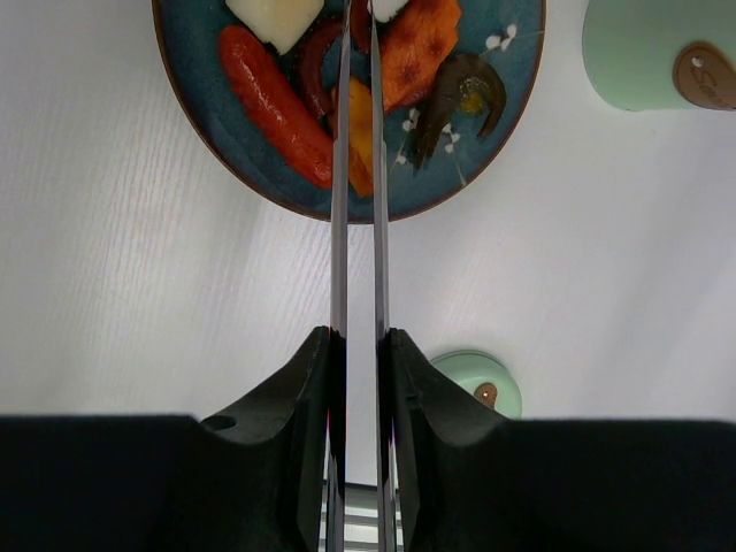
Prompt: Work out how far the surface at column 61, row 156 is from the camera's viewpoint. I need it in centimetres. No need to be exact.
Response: 25 cm, roughly.

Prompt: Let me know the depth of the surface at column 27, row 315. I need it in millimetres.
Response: Its depth is about 276 mm.

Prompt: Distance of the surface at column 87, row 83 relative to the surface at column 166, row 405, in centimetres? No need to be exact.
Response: Around 21 cm.

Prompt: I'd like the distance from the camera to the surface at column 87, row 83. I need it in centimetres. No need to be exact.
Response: Depth: 24 cm.

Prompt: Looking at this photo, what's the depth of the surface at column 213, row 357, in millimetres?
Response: 314 mm, roughly.

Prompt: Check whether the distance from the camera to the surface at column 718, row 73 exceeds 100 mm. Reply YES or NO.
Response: YES

